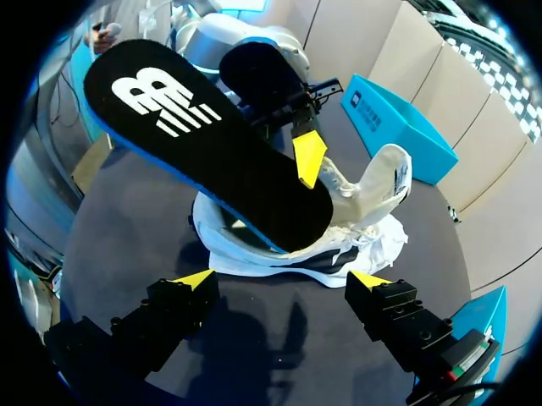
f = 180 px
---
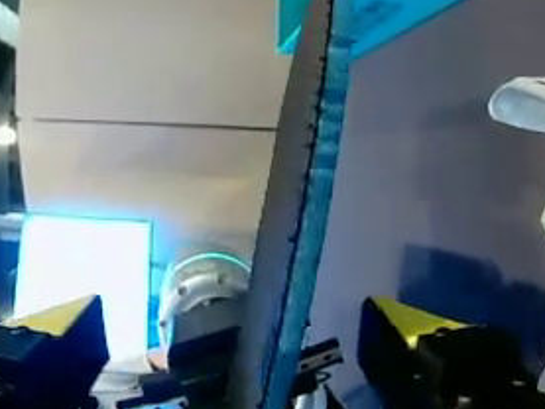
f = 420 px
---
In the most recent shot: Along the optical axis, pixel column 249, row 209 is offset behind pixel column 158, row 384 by 184.1 cm.
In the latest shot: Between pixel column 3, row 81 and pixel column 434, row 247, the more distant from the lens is pixel column 3, row 81.
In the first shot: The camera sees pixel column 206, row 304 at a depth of 8.4 cm.
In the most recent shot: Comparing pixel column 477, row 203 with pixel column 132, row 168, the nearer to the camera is pixel column 477, row 203.
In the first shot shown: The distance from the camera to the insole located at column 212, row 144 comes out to 7.8 cm.
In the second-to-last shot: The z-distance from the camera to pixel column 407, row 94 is 135.8 cm.
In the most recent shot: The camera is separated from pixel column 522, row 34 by 31.8 cm.
